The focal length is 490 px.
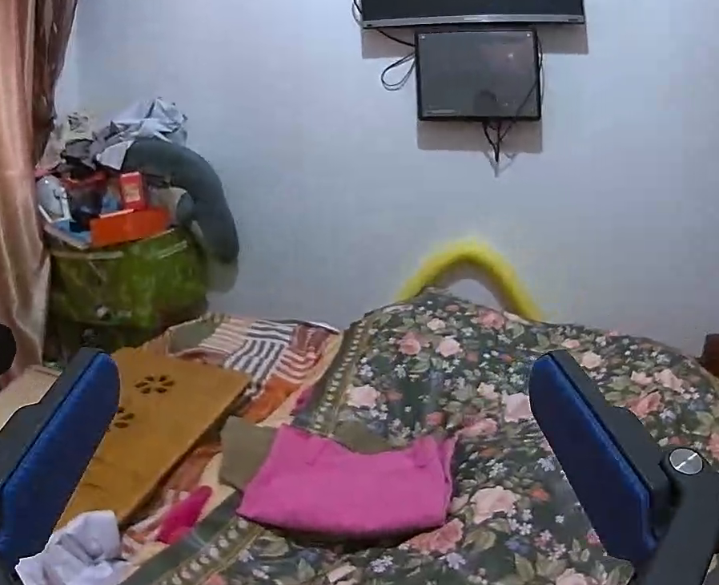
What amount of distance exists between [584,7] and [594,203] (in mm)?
645

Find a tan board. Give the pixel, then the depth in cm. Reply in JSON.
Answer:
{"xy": [151, 424], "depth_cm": 78.5}

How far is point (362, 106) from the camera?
5.290 feet

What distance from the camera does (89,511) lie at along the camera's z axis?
52.9 cm

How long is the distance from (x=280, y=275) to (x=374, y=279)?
36.9 centimetres

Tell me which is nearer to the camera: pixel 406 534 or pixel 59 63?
pixel 406 534

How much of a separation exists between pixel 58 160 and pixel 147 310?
0.80 meters

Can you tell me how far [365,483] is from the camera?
586 mm

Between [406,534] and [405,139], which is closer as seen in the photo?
[406,534]

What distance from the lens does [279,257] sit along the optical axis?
1.87 metres

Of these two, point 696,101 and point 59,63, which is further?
point 59,63

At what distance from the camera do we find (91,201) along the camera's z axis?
65.09 inches

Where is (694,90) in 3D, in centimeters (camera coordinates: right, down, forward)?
(115.2, -61.9, 128.7)

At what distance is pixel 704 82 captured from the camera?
1.26m

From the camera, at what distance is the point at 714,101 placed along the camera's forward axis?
1275 mm

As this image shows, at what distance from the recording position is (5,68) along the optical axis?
1.37 m

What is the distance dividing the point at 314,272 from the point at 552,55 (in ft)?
3.79

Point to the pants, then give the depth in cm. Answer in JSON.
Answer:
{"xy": [347, 486], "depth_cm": 58.7}

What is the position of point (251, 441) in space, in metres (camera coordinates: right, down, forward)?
(-0.155, 0.223, 0.697)
